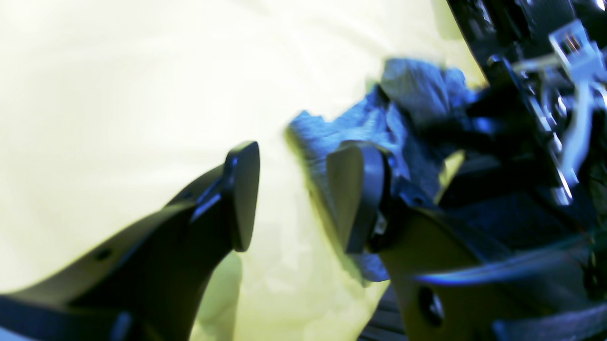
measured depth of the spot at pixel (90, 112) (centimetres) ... 16
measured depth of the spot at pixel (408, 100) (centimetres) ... 29
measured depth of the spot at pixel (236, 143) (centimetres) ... 22
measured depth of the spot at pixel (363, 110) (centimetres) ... 30
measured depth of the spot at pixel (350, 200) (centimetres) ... 10
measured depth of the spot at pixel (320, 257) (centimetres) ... 23
